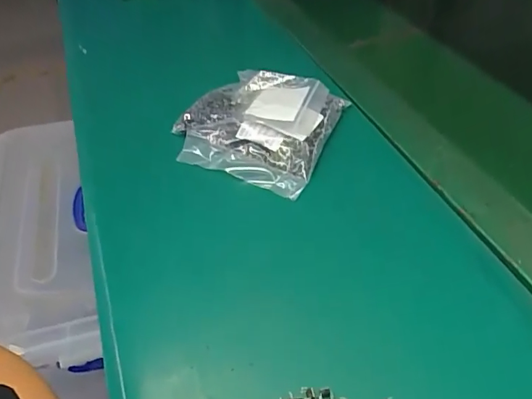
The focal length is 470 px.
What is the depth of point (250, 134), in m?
0.46
